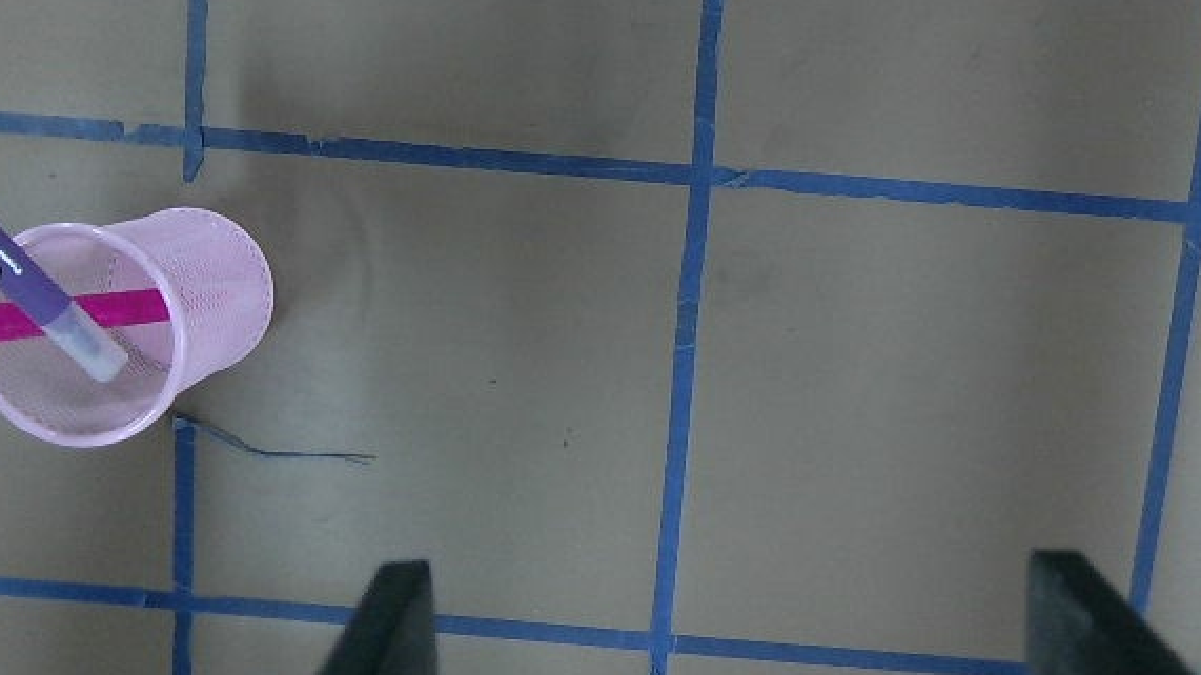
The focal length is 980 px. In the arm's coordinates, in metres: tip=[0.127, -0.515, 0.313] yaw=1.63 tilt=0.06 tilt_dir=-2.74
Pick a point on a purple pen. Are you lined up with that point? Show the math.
Purple pen: at (24, 282)
Spot straight below the gripper: (692, 306)
Error right in the picture: about -0.241 m
Error up in the picture: about 0.031 m
Picture right, in the arm's axes = (cos(yaw), sin(yaw)) = (cos(1.63), sin(1.63)) = (-0.059, 0.998)
Picture up, in the arm's axes = (-sin(yaw), cos(yaw)) = (-0.998, -0.059)
Move = error right * picture right + error up * picture up = -0.241 * (-0.059, 0.998) + 0.031 * (-0.998, -0.059) = (-0.017, -0.242) m
New position = tip + move = (0.127, -0.515) + (-0.017, -0.242) = (0.110, -0.757) m
Length of the move = sqrt((-0.017)^2 + (-0.242)^2) = 0.243 m
Lined up (within 0.02 m)? 0.243 >= 0.02, so no
